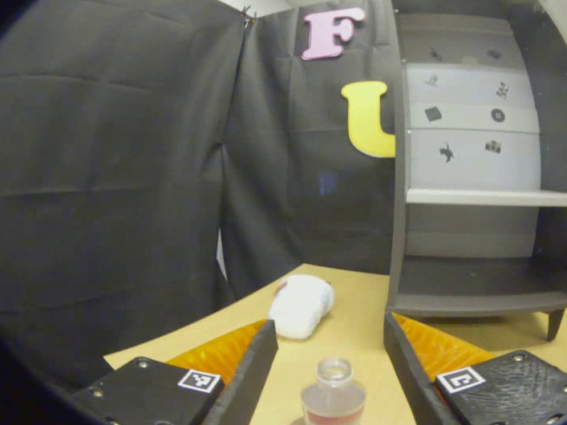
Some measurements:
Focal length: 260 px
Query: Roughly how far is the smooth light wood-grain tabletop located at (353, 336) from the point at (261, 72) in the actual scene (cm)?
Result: 120.7
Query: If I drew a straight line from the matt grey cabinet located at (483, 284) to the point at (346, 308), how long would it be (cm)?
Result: 36.5
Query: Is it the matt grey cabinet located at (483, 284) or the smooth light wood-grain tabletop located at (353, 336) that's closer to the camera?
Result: matt grey cabinet
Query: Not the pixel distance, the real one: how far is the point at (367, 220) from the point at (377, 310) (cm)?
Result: 38.1
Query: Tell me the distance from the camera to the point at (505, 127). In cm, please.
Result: 43.7
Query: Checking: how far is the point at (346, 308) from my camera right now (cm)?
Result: 63.2
